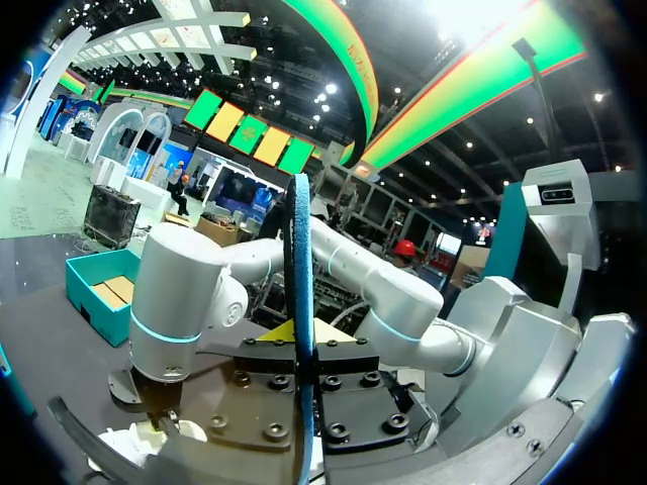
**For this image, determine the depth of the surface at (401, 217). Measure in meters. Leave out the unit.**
2.458

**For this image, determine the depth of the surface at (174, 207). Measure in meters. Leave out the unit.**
4.733

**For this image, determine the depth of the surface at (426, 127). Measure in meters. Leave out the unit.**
4.004

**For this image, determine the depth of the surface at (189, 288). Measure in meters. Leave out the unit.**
0.182

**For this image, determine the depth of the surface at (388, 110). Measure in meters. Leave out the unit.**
4.632

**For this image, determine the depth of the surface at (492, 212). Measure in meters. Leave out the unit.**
5.585

